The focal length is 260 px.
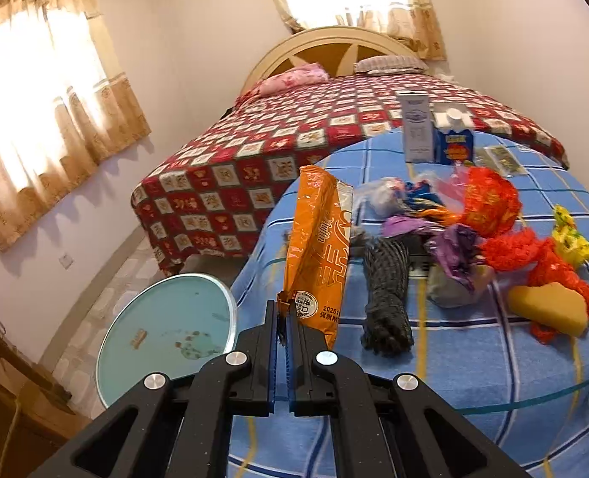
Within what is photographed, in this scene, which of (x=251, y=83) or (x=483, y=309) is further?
(x=251, y=83)

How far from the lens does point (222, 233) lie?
1.02 m

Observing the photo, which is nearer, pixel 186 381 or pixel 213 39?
pixel 186 381

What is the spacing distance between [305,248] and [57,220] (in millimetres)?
1815

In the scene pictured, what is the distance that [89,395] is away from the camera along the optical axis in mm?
792

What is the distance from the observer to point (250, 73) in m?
2.31

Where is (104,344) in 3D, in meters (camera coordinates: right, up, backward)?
(-0.271, -0.152, -0.278)

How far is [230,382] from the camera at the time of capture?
0.07 meters

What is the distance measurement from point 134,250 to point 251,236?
4.404 feet

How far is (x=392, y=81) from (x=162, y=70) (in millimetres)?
2195

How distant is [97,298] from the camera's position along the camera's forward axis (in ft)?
4.55

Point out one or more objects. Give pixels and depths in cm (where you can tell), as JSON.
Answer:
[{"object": "black net", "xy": [387, 295]}, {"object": "teal trash bin", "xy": [166, 329], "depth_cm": 38.2}, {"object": "orange snack wrapper", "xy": [320, 247], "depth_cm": 16.3}]

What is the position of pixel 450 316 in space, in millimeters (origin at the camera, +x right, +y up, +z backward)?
(139, -67, -192)

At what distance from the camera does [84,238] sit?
4.429 feet

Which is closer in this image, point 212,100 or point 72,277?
point 72,277

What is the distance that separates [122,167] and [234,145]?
141.4 centimetres

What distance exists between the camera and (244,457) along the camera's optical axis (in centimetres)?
18.9

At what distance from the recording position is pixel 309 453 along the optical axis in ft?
0.54
